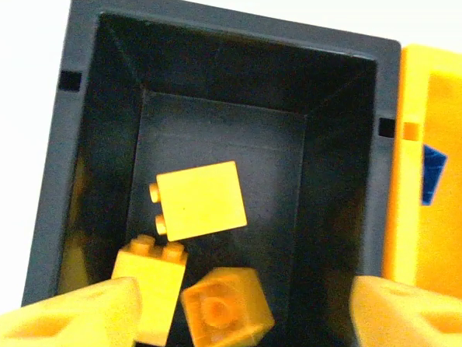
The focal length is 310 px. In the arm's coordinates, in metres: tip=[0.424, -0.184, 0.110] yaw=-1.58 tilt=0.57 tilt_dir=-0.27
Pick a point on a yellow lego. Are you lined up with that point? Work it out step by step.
Yellow lego: at (199, 199)
Going straight down, the gripper lands at: (220, 252)
Error right in the image: about -0.013 m
Error up in the image: about 0.030 m
Image right, in the arm's axes = (cos(yaw), sin(yaw)) = (cos(-1.58), sin(-1.58)) = (-0.009, -1.000)
Image up, in the arm's axes = (-sin(yaw), cos(yaw)) = (1.000, -0.009)
Move = error right * image right + error up * image up = -0.013 * (-0.009, -1.000) + 0.030 * (1.000, -0.009) = (0.030, 0.013) m
Goal = tip + move = (0.424, -0.184) + (0.030, 0.013) = (0.454, -0.171) m
Length of the move = sqrt(0.030^2 + 0.013^2) = 0.033 m
Lined up (within 0.02 m)? 0.033 >= 0.02, so no
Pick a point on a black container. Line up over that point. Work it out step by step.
Black container: at (174, 85)
Going straight down, the gripper lands at: (220, 252)
Error right in the image: about -0.027 m
Error up in the image: about 0.092 m
Image right, in the arm's axes = (cos(yaw), sin(yaw)) = (cos(-1.58), sin(-1.58)) = (-0.009, -1.000)
Image up, in the arm's axes = (-sin(yaw), cos(yaw)) = (1.000, -0.009)
Move = error right * image right + error up * image up = -0.027 * (-0.009, -1.000) + 0.092 * (1.000, -0.009) = (0.092, 0.026) m
Goal = tip + move = (0.424, -0.184) + (0.092, 0.026) = (0.516, -0.158) m
Length of the move = sqrt(0.092^2 + 0.026^2) = 0.096 m
Lined up to begin with (within 0.02 m)? 0.096 >= 0.02, so no
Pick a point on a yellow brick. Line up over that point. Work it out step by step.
Yellow brick: at (229, 317)
Going straight down, the gripper lands at: (220, 252)
Error right in the image: about 0.001 m
Error up in the image: about -0.026 m
Image right, in the arm's axes = (cos(yaw), sin(yaw)) = (cos(-1.58), sin(-1.58)) = (-0.009, -1.000)
Image up, in the arm's axes = (-sin(yaw), cos(yaw)) = (1.000, -0.009)
Move = error right * image right + error up * image up = 0.001 * (-0.009, -1.000) + (-0.026) * (1.000, -0.009) = (-0.026, -0.001) m
Goal = tip + move = (0.424, -0.184) + (-0.026, -0.001) = (0.398, -0.185) m
Length of the move = sqrt((-0.026)^2 + (-0.001)^2) = 0.026 m
Lined up to begin with (within 0.02 m)? 0.026 >= 0.02, so no
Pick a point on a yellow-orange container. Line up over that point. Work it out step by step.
Yellow-orange container: at (439, 246)
Going straight down, the gripper lands at: (220, 252)
Error right in the image: about 0.140 m
Error up in the image: about 0.000 m
Image right, in the arm's axes = (cos(yaw), sin(yaw)) = (cos(-1.58), sin(-1.58)) = (-0.009, -1.000)
Image up, in the arm's axes = (-sin(yaw), cos(yaw)) = (1.000, -0.009)
Move = error right * image right + error up * image up = 0.140 * (-0.009, -1.000) + 0.000 * (1.000, -0.009) = (-0.001, -0.140) m
Goal = tip + move = (0.424, -0.184) + (-0.001, -0.140) = (0.423, -0.324) m
Length of the move = sqrt((-0.001)^2 + (-0.140)^2) = 0.140 m
Lined up to begin with (within 0.02 m)? 0.140 >= 0.02, so no
